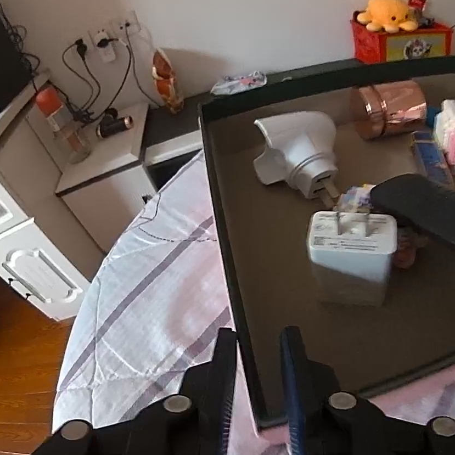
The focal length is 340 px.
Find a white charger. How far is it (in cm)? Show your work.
Location: (349, 263)
Edges: (308, 255), (392, 261)
Size in pixels = sqrt((392 - 308)**2 + (261 - 255)**2) = 84 px
Actual size ~ 3.9 cm
Depth = focal length * actual size / size in pixels = 340 * 3.9 / 84 = 15.8 cm
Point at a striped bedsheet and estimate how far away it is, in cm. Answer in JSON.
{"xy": [152, 296], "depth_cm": 21.0}
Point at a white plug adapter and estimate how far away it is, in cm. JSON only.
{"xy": [301, 153], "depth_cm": 20.9}
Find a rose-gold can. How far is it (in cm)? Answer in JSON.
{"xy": [388, 108], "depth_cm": 22.9}
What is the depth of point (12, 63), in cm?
74.2
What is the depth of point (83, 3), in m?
0.78
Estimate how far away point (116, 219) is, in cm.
102.3
